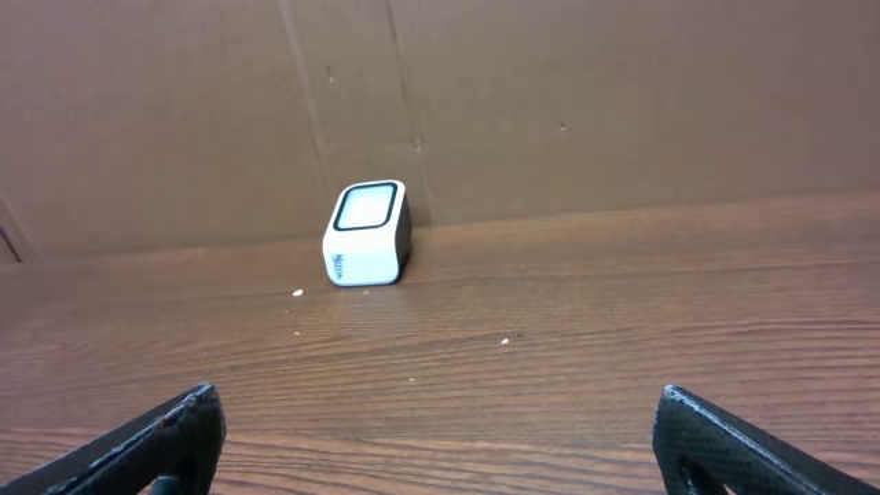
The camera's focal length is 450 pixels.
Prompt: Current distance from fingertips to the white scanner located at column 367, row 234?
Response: Approx. 0.424m

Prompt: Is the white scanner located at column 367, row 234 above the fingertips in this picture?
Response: Yes

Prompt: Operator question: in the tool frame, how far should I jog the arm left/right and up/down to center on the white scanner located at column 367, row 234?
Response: Left: 0.080m, then down: 0.129m

